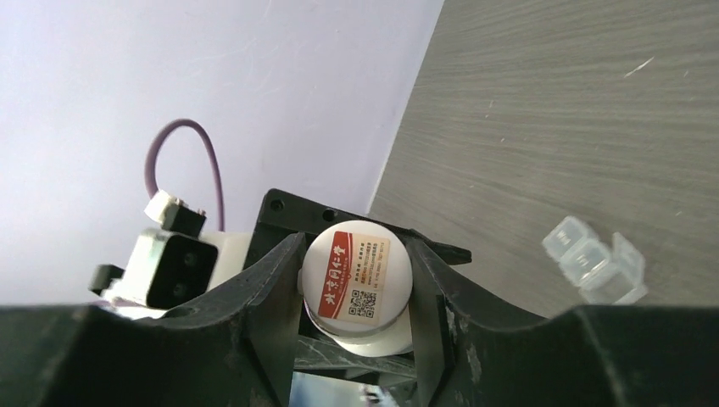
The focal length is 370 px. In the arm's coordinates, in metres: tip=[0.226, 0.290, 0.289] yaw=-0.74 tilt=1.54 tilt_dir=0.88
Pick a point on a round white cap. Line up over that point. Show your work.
Round white cap: pixel (356, 281)
Where the gripper would land: (692, 342)
Gap right in the picture ~ 0.012 m (measured parallel to the ground, though from here the point appears left of the landing spot)
Gap up in the picture ~ -0.022 m (measured parallel to the ground, though from here the point appears above the landing spot)
Picture right, in the arm's axes = (cos(yaw), sin(yaw)) = (cos(-0.74), sin(-0.74)) = (0.738, -0.674)
Picture up, in the arm's axes = (-sin(yaw), cos(yaw)) = (0.674, 0.738)
Move = gap right * picture right + gap up * picture up = 0.012 * (0.738, -0.674) + (-0.022) * (0.674, 0.738) = (-0.006, -0.024) m
New position = tip + move = (0.226, 0.290) + (-0.006, -0.024) = (0.220, 0.266) m
Distance to move = sqrt((-0.006)**2 + (-0.024)**2) = 0.025 m
Lined up before the move (within 0.02 m)? 0.025 >= 0.02, so no
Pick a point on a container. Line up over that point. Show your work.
Container: pixel (595, 262)
Where the gripper would land: (692, 342)
Gap right in the picture ~ -0.029 m
Gap up in the picture ~ 0.069 m
Picture right, in the arm's axes = (cos(yaw), sin(yaw)) = (cos(-0.74), sin(-0.74)) = (0.738, -0.674)
Picture up, in the arm's axes = (-sin(yaw), cos(yaw)) = (0.674, 0.738)
Move = gap right * picture right + gap up * picture up = -0.029 * (0.738, -0.674) + 0.069 * (0.674, 0.738) = (0.025, 0.070) m
New position = tip + move = (0.226, 0.290) + (0.025, 0.070) = (0.251, 0.360) m
Distance to move = sqrt(0.025**2 + 0.070**2) = 0.074 m
Lined up before the move (within 0.02 m)? 0.074 >= 0.02, so no
